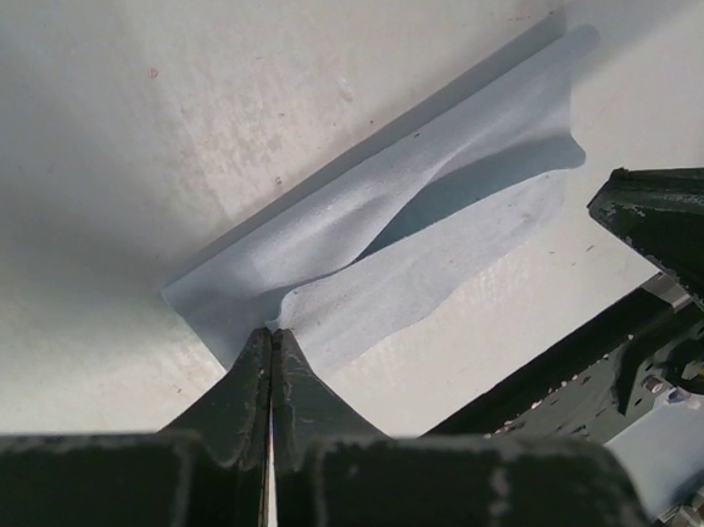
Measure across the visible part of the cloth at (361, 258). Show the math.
True size ≈ 13.3 cm
Opposite edges: (213, 352), (567, 129)
Size in pixels = sqrt((567 - 213)^2 + (352 - 129)^2) = 418 px
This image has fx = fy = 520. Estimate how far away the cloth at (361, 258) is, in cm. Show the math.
Distance from the camera = focal length * true size / size in pixels = 520 * 13.3 / 418 = 16.5 cm
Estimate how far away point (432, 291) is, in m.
0.184
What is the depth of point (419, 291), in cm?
18.0
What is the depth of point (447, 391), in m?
0.234
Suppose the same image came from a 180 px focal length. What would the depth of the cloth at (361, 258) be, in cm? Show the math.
Distance from the camera = focal length * true size / size in pixels = 180 * 13.3 / 418 = 5.7 cm
